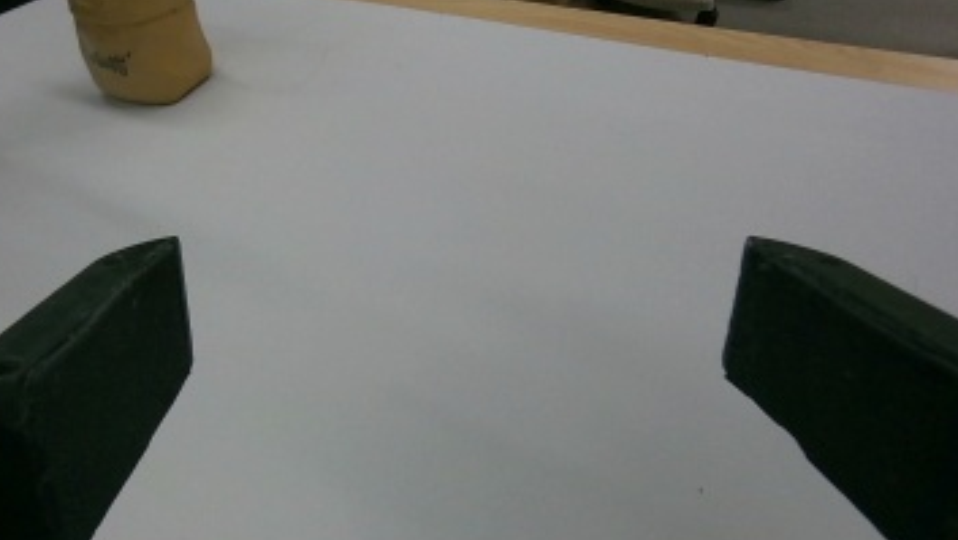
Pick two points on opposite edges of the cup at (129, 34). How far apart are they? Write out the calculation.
True size ≈ 7.7 cm
Opposite edges: (83, 50), (197, 12)
Apparent size = √((197 - 83)² + (50 - 12)²) = 120 px
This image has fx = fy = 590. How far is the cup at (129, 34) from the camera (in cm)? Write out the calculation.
Depth = focal length · true size / apparent size = 590 · 7.7 / 120 = 37.9 cm
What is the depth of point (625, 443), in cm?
19.7
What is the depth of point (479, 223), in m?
0.286
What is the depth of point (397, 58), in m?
0.427
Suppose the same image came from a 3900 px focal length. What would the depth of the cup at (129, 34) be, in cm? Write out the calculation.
Depth = focal length · true size / apparent size = 3900 · 7.7 / 120 = 250.2 cm
